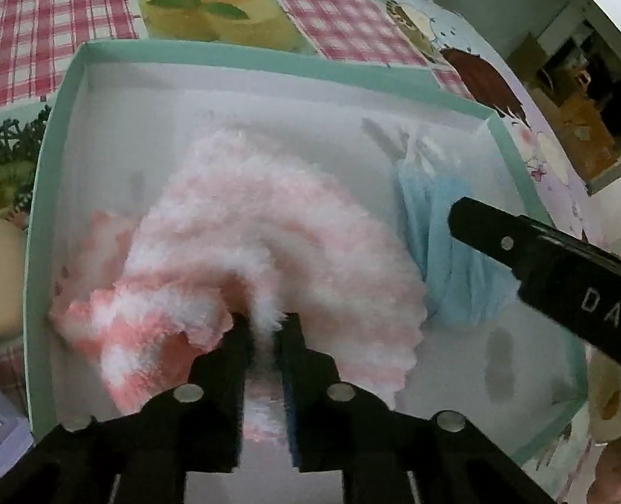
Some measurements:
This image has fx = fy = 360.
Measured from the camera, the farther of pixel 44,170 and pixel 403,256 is pixel 403,256.
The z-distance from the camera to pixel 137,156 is 141 mm.
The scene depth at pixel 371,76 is 195 mm.
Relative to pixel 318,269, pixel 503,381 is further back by 56 mm.
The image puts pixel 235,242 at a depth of 107 mm.
